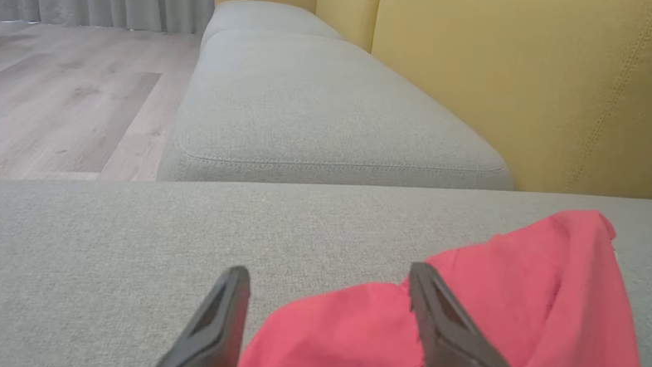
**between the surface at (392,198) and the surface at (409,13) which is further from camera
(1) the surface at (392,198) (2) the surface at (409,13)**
2

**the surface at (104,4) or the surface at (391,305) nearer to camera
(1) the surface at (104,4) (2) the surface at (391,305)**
2

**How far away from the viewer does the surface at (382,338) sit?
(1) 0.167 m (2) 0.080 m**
1

